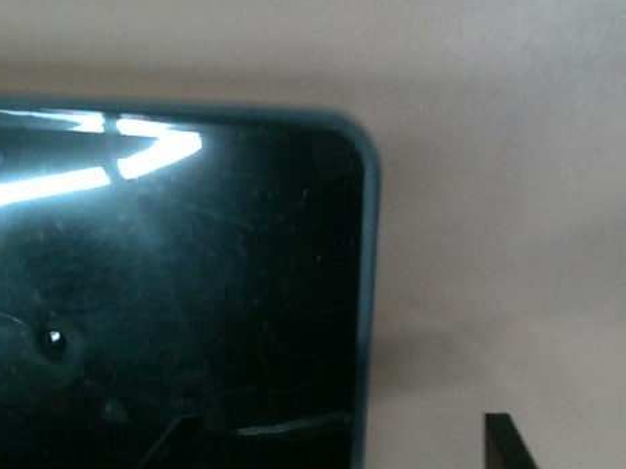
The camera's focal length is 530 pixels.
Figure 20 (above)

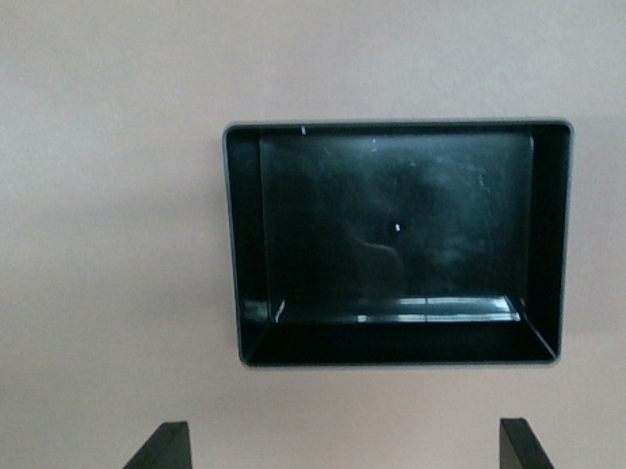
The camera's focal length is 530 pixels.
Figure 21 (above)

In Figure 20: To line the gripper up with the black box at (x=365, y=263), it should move 0.01 m right and 0.04 m up.
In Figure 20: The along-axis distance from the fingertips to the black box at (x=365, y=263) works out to 0.06 m.
